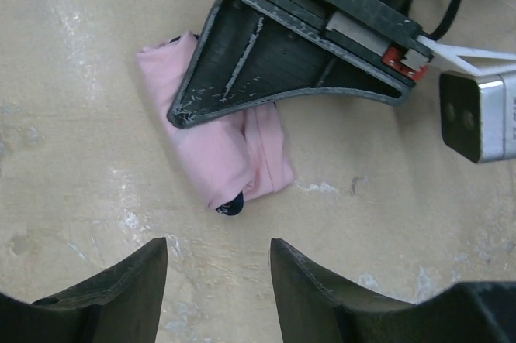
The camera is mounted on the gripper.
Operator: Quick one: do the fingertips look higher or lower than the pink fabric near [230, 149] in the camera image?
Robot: The fingertips are lower in the camera image.
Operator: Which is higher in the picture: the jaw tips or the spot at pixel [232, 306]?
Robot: The jaw tips are higher in the picture.
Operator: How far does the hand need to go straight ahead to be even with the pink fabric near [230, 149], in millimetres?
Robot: 68 millimetres from the fingertips.
